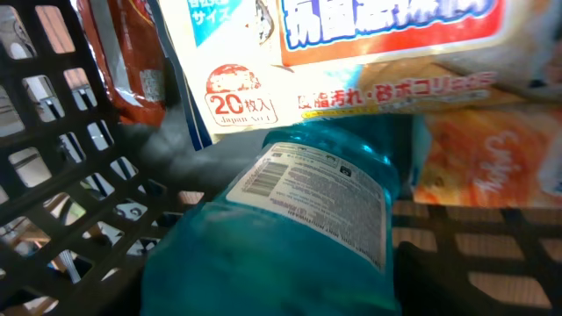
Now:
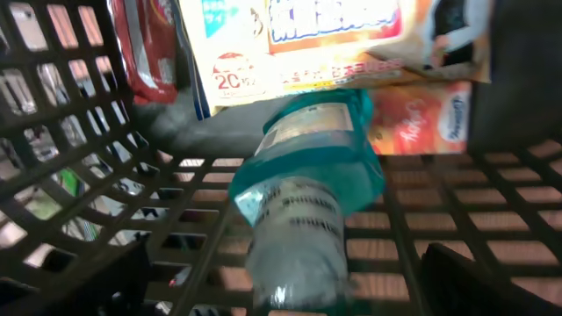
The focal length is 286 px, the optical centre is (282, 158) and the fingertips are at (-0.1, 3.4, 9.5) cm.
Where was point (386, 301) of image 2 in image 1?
out of view
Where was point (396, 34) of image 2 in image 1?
[490, 33]
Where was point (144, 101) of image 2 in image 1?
[129, 122]
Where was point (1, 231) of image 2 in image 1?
out of view
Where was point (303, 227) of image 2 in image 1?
out of view
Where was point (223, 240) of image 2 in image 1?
out of view
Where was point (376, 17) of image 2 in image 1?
[456, 5]
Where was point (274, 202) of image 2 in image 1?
out of view
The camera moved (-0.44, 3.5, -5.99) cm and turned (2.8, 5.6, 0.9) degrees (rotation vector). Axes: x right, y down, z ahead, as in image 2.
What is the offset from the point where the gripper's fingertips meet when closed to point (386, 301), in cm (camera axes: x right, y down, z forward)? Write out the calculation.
Same point in image 1: out of view, so can't triangulate
Depth by eye ≈ 12.8 cm
Right of the camera = (x − centre x) × depth / focal length = (386 − 282) × 12.8 / 286 = 4.7 cm
Down from the camera = (y − centre y) × depth / focal length = (301 − 158) × 12.8 / 286 = 6.4 cm
Offset = (right, down, depth) − fingertips = (4.7, 6.4, 12.8) − (-0.1, 3.4, 9.5) = (4.8, 3.0, 3.3) cm
Between the fingers? no
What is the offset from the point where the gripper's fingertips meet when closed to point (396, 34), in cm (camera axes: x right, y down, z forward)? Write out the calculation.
Same point in image 1: (490, 33)
Lens distortion: small
Corrected for the turn = (490, 33) rotated by (-2.8, -5.6, -0.9) degrees = (445, 54)
Shift in x = 445 − 396 = 49 px
Pixels from centre = 445 − 282 = 163 px
Depth = (focal length × move right − pixels from centre × move ahead) / shift = (286 × (-0.44) − 163 × (-5.99)) / 49 = (-125.84 − (-976.37)) / 49 = 850.53 / 49 = 17.4 cm
Right of the camera = (x − centre x) × depth / focal length = (396 − 282) × 17.4 / 286 = 6.9 cm
Down from the camera = (y − centre y) × depth / focal length = (34 − 158) × 17.4 / 286 = -7.5 cm
Offset = (right, down, depth) − fingertips = (6.9, -7.5, 17.4) − (-0.1, 3.4, 9.5) = (7.0, -10.9, 7.9) cm
Between the fingers? no
